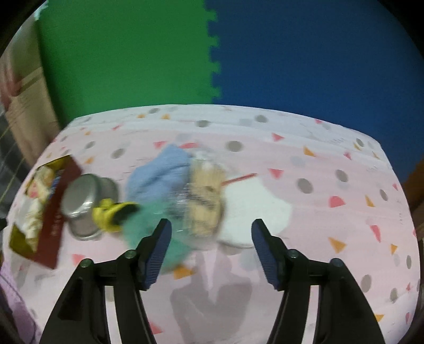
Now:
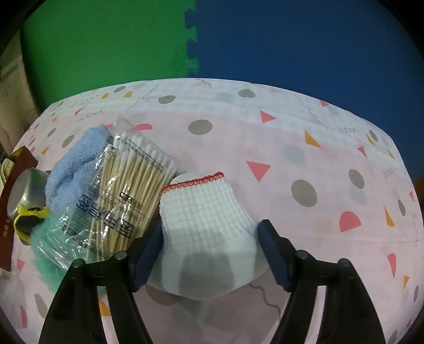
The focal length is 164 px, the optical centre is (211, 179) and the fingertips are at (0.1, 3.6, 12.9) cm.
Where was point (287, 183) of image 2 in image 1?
[294, 180]
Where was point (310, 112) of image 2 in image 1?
[308, 130]
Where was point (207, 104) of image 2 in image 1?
[234, 128]
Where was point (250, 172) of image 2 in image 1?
[271, 175]
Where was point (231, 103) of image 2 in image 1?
[251, 127]
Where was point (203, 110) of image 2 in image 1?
[232, 133]
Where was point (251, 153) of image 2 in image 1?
[270, 163]
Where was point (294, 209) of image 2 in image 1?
[299, 195]
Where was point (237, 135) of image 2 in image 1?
[259, 151]
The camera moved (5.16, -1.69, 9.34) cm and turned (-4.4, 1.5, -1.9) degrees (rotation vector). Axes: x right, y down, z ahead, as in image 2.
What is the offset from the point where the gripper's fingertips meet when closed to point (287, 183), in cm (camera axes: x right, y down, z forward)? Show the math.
Same point in image 1: (294, 180)
Lens distortion: small
With the camera's turn undone = (294, 180) rotated by (4.4, -1.5, 1.9) degrees = (289, 170)
Shift in y = 170 − 183 = -13 px
Pixels from centre = 170 − 179 = -9 px
Depth = (focal length × move down − pixels from centre × move ahead) ÷ shift = (164 × (-1.69) − (-9) × 9.34) ÷ (-13) = (-277.16 − (-84.06)) ÷ (-13) = -193.1 ÷ (-13) = 14.9 cm
Right of the camera ≈ 7.6 cm
Down from the camera ≈ 0.4 cm
Offset = (right, down, depth) − fingertips = (7.6, 0.4, 14.9) − (0.1, 3.6, 12.9) = (7.5, -3.2, 2.0) cm
Would closing now pinch that exact spot? no
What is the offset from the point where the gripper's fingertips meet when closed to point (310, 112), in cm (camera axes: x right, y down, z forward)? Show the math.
Same point in image 1: (308, 130)
Lens distortion: too large to triangulate
Estimated depth ≈ 23.5 cm
Right of the camera ≈ 17.8 cm
Down from the camera ≈ -12.0 cm
Offset = (right, down, depth) − fingertips = (17.8, -12.0, 23.5) − (0.1, 3.6, 12.9) = (17.7, -15.6, 10.6) cm
Would closing now pinch that exact spot? no
